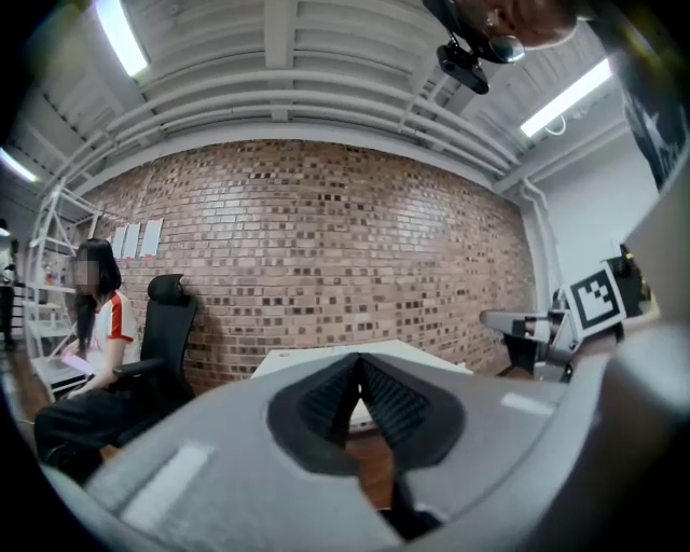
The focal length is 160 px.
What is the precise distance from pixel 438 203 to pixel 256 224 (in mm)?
1413

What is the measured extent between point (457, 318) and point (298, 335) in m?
1.165

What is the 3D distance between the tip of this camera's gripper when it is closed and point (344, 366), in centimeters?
2.4

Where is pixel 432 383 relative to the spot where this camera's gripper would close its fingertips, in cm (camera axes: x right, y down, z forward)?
(3.0, -0.3, -4.9)

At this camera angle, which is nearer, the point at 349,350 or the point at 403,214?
the point at 349,350

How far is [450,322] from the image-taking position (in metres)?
1.092

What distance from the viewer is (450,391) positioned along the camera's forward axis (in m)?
0.053

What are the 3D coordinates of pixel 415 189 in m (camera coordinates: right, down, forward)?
(0.544, -0.693, 1.203)

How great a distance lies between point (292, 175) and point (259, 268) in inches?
26.60

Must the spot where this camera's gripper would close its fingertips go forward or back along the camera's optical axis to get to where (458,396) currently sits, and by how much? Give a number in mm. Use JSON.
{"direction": "back", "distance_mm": 62}

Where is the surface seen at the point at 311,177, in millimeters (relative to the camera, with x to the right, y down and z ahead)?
(-267, -663, 1016)

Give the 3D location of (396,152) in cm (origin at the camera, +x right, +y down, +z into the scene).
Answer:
(41.5, -107.8, 122.8)

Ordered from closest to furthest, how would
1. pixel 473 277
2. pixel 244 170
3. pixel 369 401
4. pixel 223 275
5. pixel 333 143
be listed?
pixel 369 401
pixel 223 275
pixel 244 170
pixel 333 143
pixel 473 277

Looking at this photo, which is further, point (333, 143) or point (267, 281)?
point (333, 143)

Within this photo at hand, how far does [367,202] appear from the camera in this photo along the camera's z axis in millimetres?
1079

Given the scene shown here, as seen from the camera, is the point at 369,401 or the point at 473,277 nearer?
the point at 369,401

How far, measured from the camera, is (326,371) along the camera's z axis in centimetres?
8.0

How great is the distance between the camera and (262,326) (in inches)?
32.48

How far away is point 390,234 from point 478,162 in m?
1.430

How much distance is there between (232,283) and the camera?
81.8cm

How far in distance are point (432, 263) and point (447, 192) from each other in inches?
30.24

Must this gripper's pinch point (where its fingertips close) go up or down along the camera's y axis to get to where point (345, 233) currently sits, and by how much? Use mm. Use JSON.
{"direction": "up", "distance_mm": 305}

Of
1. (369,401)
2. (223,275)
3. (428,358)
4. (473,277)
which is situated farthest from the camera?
(473,277)

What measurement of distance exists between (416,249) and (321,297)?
2.414 ft

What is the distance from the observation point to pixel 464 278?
118.4 centimetres

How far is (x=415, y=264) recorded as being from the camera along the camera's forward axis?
109.2cm

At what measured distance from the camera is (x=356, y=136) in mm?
1163
